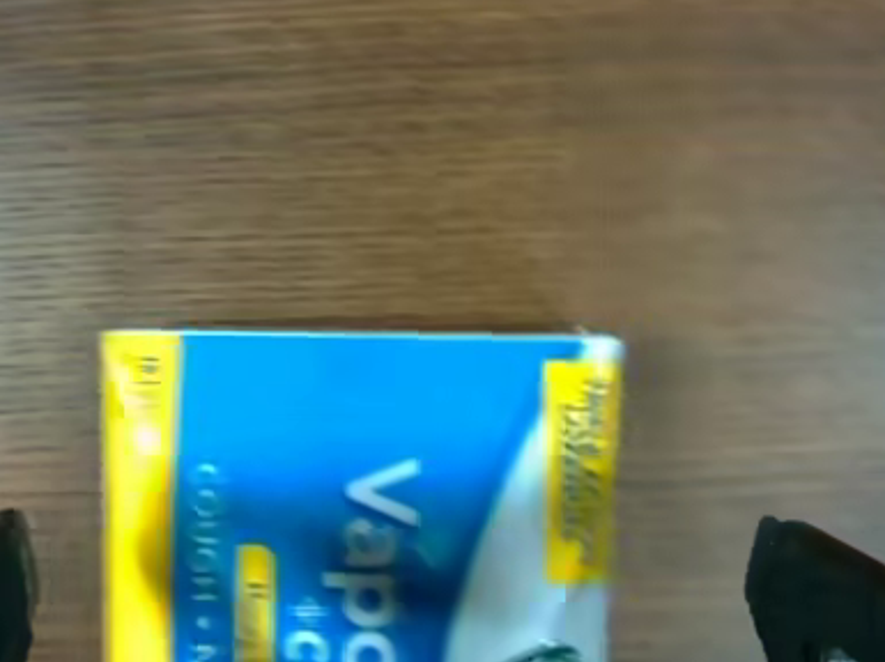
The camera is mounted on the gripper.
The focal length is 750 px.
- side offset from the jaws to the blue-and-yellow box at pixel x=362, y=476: 0.7 cm to the left
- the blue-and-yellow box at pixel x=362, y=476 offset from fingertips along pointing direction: 1.9 cm
